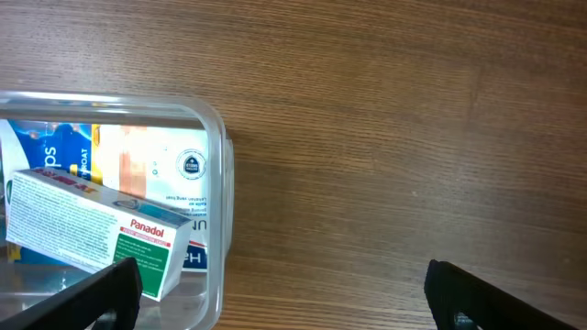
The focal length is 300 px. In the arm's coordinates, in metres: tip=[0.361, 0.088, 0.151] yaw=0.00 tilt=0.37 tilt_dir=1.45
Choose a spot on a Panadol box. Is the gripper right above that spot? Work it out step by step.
Panadol box: pixel (101, 229)
Where the gripper would land: (282, 192)
Offset right in the picture ≈ -0.114 m
Offset up in the picture ≈ -0.013 m
Picture right, in the arm's axes = (cos(yaw), sin(yaw)) = (cos(0.00), sin(0.00)) = (1.000, 0.000)
Picture up, in the arm's axes = (-sin(yaw), cos(yaw)) = (0.000, 1.000)
Move = offset right * picture right + offset up * picture up = -0.114 * (1.000, 0.000) + (-0.013) * (0.000, 1.000) = (-0.114, -0.013) m
New position = tip + move = (0.361, 0.088) + (-0.114, -0.013) = (0.247, 0.075) m
Length of the move = sqrt((-0.114)^2 + (-0.013)^2) = 0.115 m
Lined up (within 0.02 m)? 0.115 >= 0.02, so no
